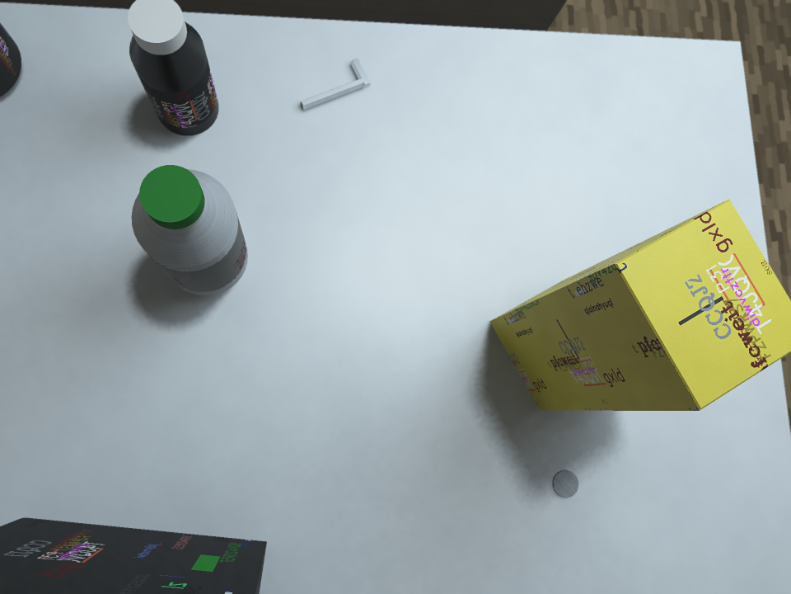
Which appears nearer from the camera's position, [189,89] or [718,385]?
[718,385]

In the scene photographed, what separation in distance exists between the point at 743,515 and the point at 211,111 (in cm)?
48.7

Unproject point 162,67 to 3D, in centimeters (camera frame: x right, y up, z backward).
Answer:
(-13.8, 13.6, -39.3)

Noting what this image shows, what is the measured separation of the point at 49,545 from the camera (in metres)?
0.36

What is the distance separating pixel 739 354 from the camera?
0.30m

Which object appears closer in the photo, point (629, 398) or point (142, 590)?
point (142, 590)

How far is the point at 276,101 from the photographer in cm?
49.4

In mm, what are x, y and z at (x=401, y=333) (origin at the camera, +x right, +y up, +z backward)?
(4, -26, -479)

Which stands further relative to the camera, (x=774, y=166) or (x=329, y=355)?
(x=774, y=166)

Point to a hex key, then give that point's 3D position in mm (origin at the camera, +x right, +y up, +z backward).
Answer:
(340, 89), at (-41, 155, -496)

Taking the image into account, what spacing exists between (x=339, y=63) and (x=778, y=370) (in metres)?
0.41

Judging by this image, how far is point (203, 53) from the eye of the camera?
16.15 inches

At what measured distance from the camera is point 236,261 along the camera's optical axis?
0.42 metres

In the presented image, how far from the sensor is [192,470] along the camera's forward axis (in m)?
0.44

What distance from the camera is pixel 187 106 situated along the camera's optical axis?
1.430ft

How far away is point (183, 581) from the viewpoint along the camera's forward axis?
1.056 feet

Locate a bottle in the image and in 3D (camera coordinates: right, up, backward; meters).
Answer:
(190,229), at (-0.108, 0.035, -0.350)

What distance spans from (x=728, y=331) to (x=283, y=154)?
12.70 inches

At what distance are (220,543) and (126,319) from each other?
0.529 feet
